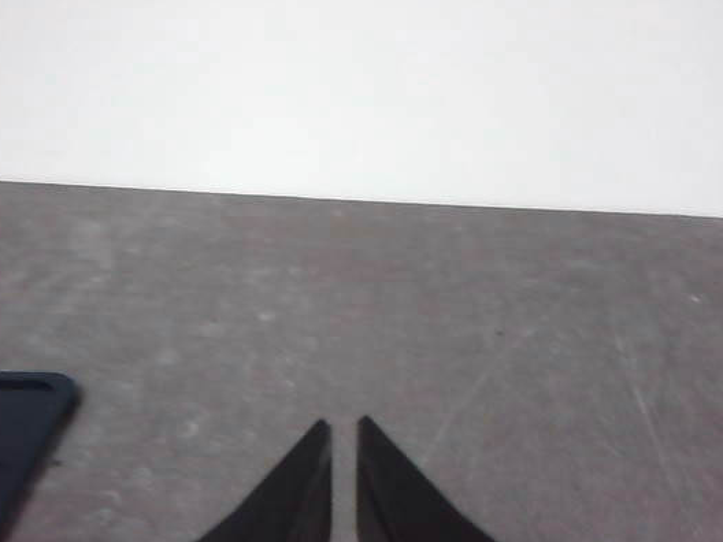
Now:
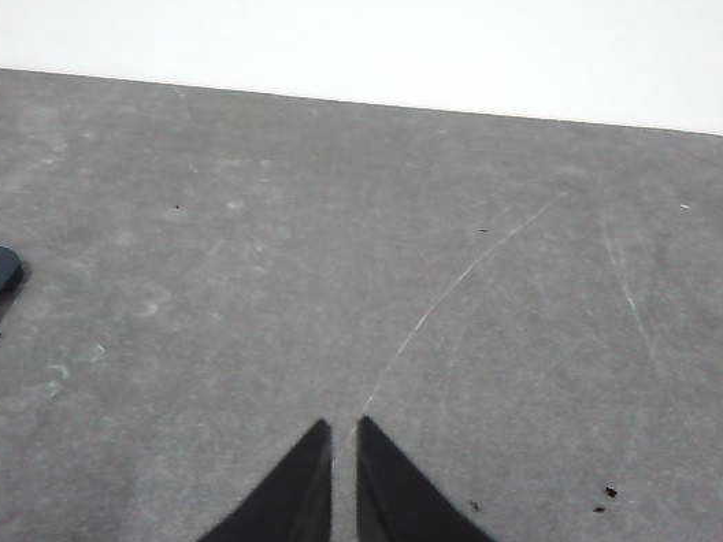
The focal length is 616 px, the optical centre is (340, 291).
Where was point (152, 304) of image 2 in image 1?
[193, 424]
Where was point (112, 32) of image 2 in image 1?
[153, 149]
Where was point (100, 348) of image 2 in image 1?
[147, 472]
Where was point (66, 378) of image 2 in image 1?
[118, 504]
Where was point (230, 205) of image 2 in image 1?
[263, 317]
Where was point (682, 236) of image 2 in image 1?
[693, 331]
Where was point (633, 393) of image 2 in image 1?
[645, 504]
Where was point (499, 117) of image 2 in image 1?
[512, 209]
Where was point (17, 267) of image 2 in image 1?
[72, 392]
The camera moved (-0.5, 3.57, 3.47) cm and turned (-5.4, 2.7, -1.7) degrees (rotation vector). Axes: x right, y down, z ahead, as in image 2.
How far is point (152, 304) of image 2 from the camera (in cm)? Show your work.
Match in image 1: (193, 424)
Lens distortion: small
With the camera's turn undone = (193, 424) rotated by (5.4, -2.7, 1.7) degrees = (161, 361)
Shift in y = 361 − 304 = 57 px
Pixels from centre = 361 − 291 = 70 px
Depth = (focal length × move down − pixels from centre × move ahead) / shift = (616 × 3.57 − 70 × 3.47) / 57 = (2199.12 − 242.9) / 57 = 1956.22 / 57 = 34.3 cm
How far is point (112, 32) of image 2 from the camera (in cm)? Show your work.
Match in image 1: (153, 149)
Lens distortion: small
With the camera's turn undone = (153, 149) rotated by (5.4, -2.7, 1.7) degrees = (121, 77)
Shift in y = 77 − 32 = 45 px
Pixels from centre = 77 − 291 = -214 px
Depth = (focal length × move down − pixels from centre × move ahead) / shift = (616 × 3.57 − (-214) × 3.47) / 45 = (2199.12 − (-742.58)) / 45 = 2941.7 / 45 = 65.4 cm
